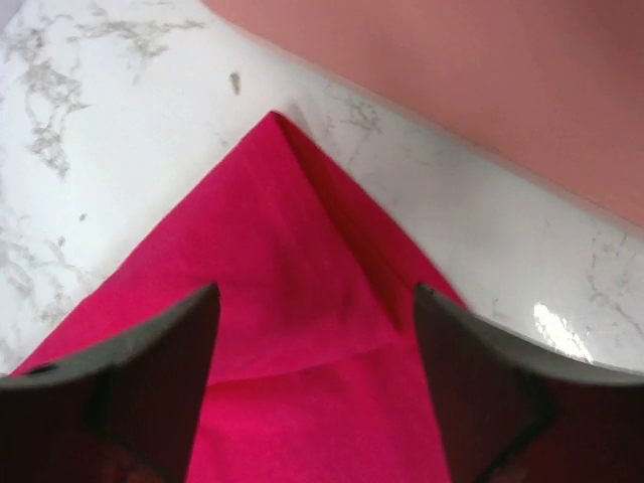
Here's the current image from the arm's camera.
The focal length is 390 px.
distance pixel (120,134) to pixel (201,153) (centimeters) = 7
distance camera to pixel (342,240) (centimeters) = 19
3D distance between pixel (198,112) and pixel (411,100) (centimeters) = 12
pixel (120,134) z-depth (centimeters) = 25
